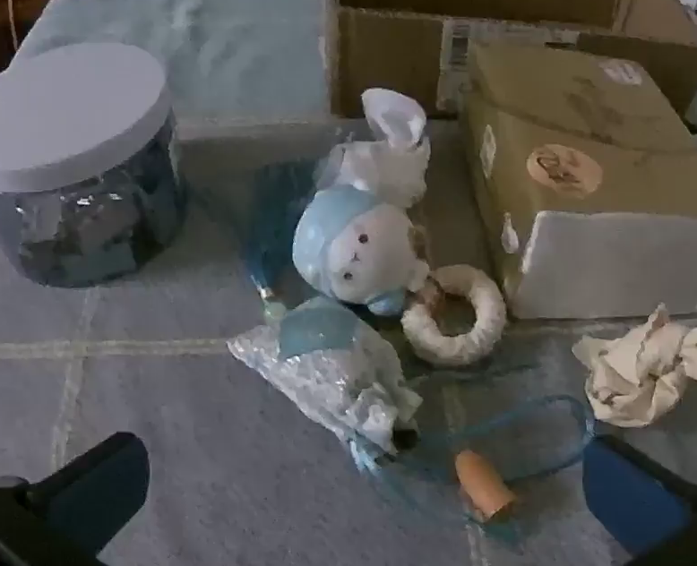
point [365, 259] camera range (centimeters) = 24.3
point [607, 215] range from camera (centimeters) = 22.6
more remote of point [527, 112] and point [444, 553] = point [527, 112]
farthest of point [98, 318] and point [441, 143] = point [441, 143]
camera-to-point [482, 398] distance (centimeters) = 24.3
